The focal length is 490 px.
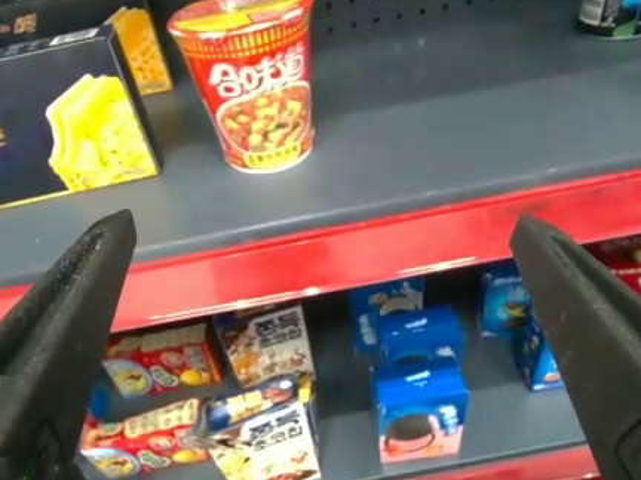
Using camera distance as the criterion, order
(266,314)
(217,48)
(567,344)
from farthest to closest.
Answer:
(266,314) → (217,48) → (567,344)

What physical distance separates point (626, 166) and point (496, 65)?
15.1cm

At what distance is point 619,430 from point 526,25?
477mm

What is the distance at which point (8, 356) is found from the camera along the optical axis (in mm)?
79

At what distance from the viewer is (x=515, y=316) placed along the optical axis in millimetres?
608

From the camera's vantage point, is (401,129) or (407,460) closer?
(401,129)

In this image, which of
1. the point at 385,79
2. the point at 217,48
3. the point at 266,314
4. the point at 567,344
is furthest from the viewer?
the point at 266,314

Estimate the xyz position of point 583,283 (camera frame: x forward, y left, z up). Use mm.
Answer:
(108, -56, -10)

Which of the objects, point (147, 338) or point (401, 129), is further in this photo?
point (147, 338)

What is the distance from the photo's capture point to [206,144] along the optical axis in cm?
37.0

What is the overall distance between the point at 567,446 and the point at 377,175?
42.5 cm

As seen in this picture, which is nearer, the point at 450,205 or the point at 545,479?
the point at 450,205

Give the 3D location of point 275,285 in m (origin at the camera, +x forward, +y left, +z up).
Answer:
(0.302, 0.029, -0.028)

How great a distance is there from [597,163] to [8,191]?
0.401m

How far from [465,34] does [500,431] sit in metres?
0.429

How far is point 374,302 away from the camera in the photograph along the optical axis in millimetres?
616

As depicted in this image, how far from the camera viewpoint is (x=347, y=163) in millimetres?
331

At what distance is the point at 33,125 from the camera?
1.038ft

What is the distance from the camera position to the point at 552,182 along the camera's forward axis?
312 mm

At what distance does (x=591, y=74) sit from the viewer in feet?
1.313

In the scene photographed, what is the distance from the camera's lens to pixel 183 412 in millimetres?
545

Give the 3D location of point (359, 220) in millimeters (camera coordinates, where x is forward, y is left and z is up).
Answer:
(299, -23, 12)

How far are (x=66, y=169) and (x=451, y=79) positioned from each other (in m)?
0.309
